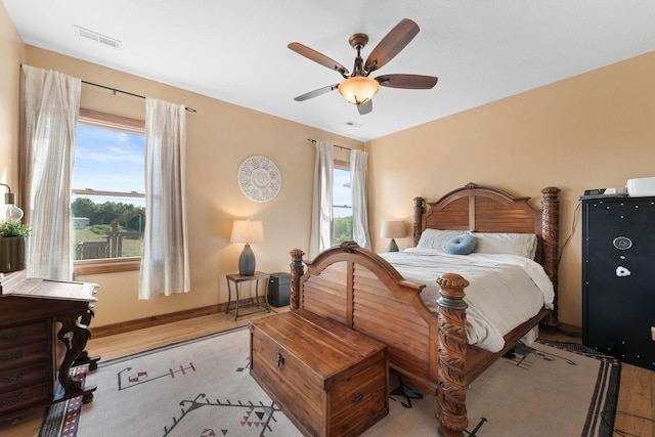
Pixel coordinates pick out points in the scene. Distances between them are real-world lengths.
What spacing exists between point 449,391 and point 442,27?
8.83 feet

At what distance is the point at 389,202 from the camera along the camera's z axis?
16.7 feet

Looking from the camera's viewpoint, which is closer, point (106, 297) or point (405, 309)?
point (405, 309)

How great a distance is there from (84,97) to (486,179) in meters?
4.84

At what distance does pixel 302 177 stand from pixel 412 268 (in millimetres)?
2586

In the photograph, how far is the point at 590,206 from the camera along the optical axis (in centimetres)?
262

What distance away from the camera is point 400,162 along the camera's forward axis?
16.1 ft

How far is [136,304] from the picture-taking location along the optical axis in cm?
308

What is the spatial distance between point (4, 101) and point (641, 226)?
5.27 metres

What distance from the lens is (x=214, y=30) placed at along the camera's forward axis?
7.75ft

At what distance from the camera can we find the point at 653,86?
2627 mm

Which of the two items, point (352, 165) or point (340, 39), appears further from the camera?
point (352, 165)

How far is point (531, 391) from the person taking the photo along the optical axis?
2.00 metres

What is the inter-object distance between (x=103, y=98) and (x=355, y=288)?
3256 mm

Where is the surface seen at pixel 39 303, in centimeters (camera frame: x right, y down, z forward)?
(-174, 51, 167)

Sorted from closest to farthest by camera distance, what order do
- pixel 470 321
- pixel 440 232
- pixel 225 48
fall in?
pixel 470 321 → pixel 225 48 → pixel 440 232

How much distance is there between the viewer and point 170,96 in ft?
11.0

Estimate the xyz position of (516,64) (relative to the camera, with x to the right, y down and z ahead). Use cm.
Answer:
(196, -159, 286)

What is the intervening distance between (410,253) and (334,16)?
278 cm

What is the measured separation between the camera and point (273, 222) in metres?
4.23

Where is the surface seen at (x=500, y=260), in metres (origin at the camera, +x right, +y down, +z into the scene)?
(1.83, 0.44, 2.91)

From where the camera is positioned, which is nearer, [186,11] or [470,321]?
[470,321]

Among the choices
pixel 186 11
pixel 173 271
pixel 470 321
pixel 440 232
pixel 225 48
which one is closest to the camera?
pixel 470 321
